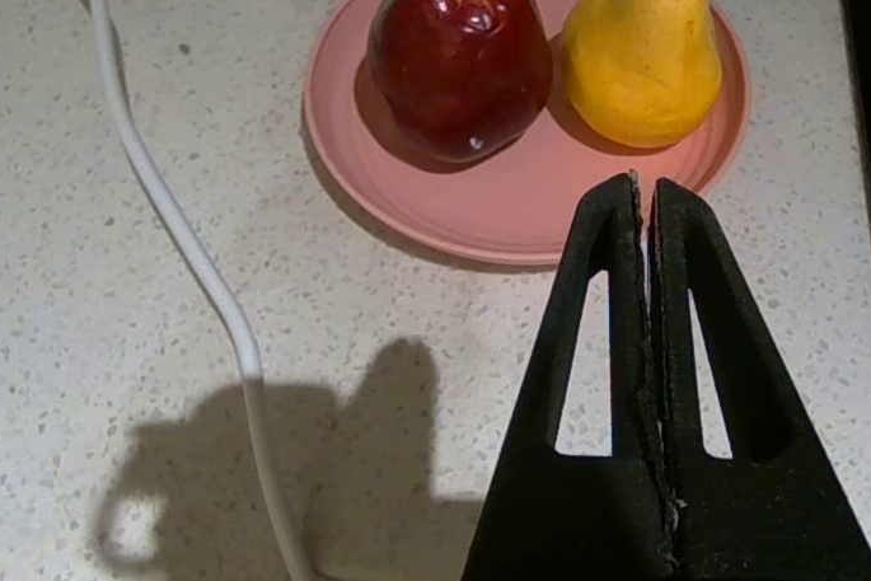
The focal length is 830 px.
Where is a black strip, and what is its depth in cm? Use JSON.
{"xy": [864, 29], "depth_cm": 43.7}
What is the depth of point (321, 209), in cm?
36.2
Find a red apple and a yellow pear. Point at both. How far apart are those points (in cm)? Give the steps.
Red apple: pixel (460, 48), depth ≈ 31.1 cm
Yellow pear: pixel (642, 48), depth ≈ 33.1 cm
Gap in the image plane ≈ 7.0 cm
Depth gap = 33.1 - 31.1 = 2.0 cm
Total distance = sqrt(gap in the image plane^2 + depth gap^2) = sqrt(7.0^2 + 2.0^2) = 7.3 cm
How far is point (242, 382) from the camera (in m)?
0.318
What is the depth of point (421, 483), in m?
0.302
